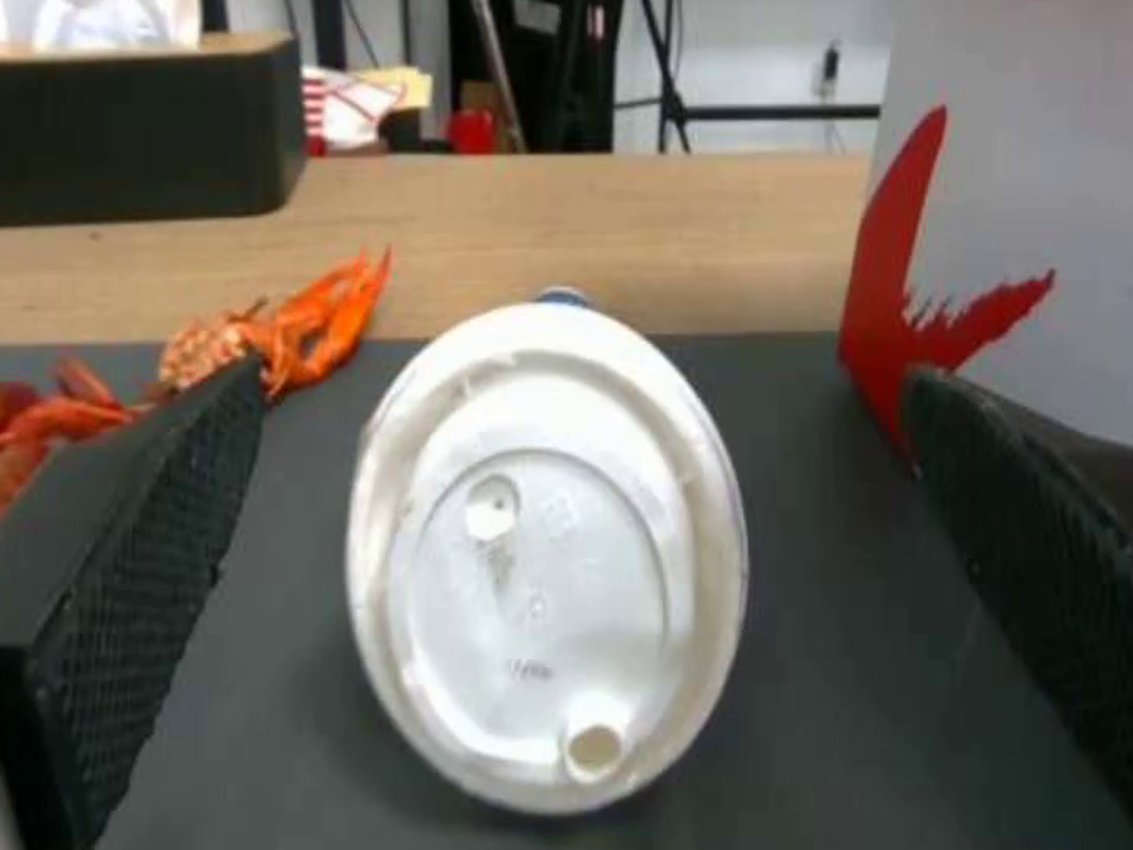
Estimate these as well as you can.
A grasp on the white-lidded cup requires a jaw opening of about 9 cm.
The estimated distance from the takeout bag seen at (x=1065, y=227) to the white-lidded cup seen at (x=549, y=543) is 13 cm.
